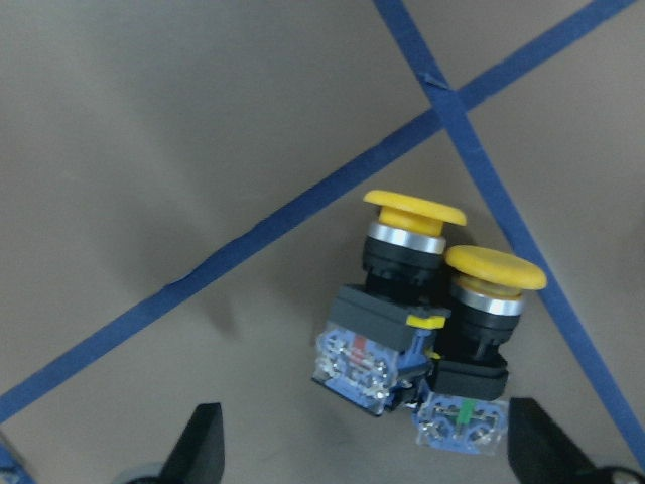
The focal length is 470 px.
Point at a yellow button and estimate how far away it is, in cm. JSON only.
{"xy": [487, 264], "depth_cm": 17.4}
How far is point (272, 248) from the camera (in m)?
0.201
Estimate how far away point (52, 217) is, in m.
0.195
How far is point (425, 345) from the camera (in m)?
0.179
